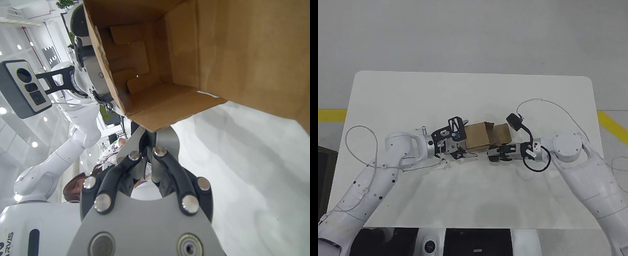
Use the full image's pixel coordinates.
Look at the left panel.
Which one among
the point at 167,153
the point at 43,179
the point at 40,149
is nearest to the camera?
the point at 167,153

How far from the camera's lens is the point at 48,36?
16.422 feet

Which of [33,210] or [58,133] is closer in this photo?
[33,210]

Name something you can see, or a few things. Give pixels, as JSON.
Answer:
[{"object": "carton", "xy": [242, 47]}]

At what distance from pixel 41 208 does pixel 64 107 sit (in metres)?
0.320

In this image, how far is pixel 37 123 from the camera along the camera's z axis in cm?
472.8

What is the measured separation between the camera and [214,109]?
10.4 cm

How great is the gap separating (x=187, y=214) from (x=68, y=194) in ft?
3.487

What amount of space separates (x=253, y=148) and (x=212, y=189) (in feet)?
0.358

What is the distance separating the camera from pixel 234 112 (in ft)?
0.278

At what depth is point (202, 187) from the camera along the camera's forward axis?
0.213 feet

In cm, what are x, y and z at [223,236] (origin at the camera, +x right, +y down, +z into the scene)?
(12.5, 19.3, 17.3)

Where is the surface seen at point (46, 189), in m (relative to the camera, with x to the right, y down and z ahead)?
(-0.419, 0.269, 0.429)

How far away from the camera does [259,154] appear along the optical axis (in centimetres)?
7.7

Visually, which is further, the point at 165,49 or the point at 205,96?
the point at 165,49

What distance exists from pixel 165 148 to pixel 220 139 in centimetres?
5.8

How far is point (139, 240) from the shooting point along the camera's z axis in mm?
44

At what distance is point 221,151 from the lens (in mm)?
114
